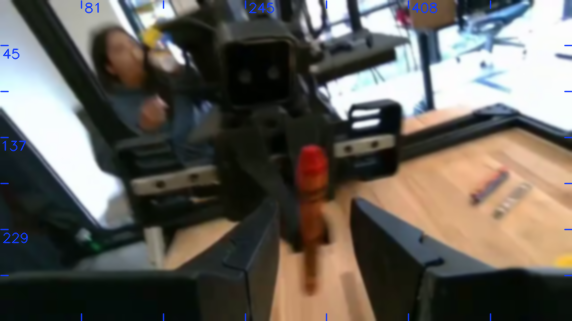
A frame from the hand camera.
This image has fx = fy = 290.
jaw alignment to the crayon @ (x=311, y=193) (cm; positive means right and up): (0, 1)
